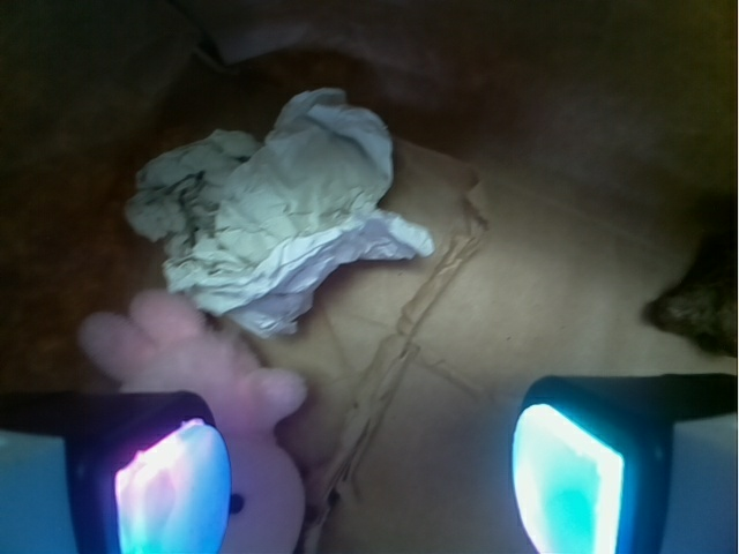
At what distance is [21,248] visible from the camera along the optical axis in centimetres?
9.4

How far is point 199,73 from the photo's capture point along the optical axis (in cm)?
11.0

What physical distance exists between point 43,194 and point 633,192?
166mm

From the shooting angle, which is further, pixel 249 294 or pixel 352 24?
pixel 352 24

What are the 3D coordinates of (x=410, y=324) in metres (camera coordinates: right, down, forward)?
(0.017, 0.012, 0.112)

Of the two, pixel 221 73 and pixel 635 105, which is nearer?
pixel 635 105

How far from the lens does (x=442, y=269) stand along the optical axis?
10.8 centimetres

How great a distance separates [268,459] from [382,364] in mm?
42

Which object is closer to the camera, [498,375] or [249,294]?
[249,294]

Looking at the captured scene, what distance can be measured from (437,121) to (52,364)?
0.140m

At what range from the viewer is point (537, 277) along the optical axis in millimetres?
113

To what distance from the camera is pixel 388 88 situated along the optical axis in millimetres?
115

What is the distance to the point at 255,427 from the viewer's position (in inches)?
3.60

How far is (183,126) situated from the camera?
11.5cm

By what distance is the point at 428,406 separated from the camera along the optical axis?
11.4 cm

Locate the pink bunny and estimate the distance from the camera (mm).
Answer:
[219,369], 97 mm

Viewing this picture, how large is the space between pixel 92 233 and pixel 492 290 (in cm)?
12.1

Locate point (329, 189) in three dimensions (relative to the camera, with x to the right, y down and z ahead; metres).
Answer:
(-0.005, -0.021, 0.087)

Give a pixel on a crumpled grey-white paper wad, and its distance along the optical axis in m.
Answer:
[271, 208], 0.081 m
